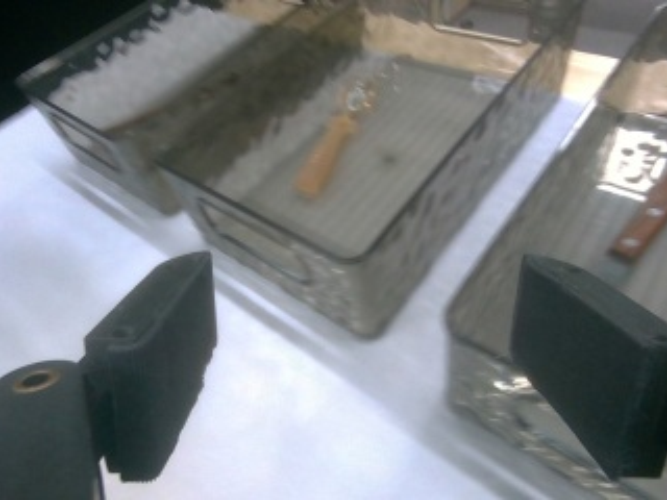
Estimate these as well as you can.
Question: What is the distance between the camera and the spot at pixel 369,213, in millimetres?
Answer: Approximately 308 millimetres.

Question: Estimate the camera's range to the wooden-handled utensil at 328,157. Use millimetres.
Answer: Roughly 340 millimetres.

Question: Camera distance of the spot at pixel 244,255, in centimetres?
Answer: 27.9 centimetres or so.

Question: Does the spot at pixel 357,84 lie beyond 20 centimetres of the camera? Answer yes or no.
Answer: yes

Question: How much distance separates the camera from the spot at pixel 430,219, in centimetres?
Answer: About 23.5 centimetres.

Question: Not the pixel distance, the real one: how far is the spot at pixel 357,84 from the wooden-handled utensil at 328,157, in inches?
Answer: Roughly 3.7 inches.

